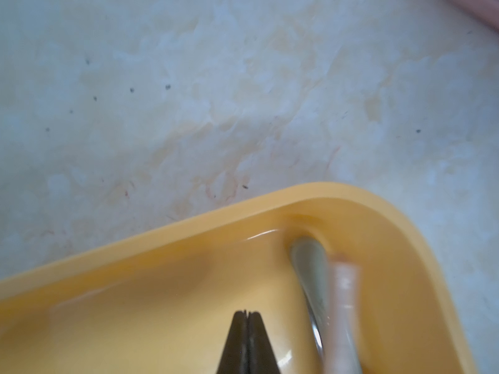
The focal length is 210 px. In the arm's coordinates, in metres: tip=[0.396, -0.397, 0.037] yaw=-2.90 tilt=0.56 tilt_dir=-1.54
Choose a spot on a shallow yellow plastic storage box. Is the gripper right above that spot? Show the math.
Shallow yellow plastic storage box: pixel (132, 307)
Where the gripper would land: (233, 297)
Gap right in the image ~ -0.051 m
Gap up in the image ~ -0.003 m
Image right, in the arm's axes = (cos(yaw), sin(yaw)) = (cos(-2.90), sin(-2.90)) = (-0.971, -0.239)
Image up, in the arm's axes = (-sin(yaw), cos(yaw)) = (0.239, -0.971)
Move = gap right * image right + gap up * image up = -0.051 * (-0.971, -0.239) + (-0.003) * (0.239, -0.971) = (0.049, 0.015) m
Target = tip + move = (0.396, -0.397) + (0.049, 0.015) = (0.445, -0.382) m
Length of the move = sqrt(0.049**2 + 0.015**2) = 0.051 m
Lined up (within 0.02 m)? 0.051 >= 0.02, so no
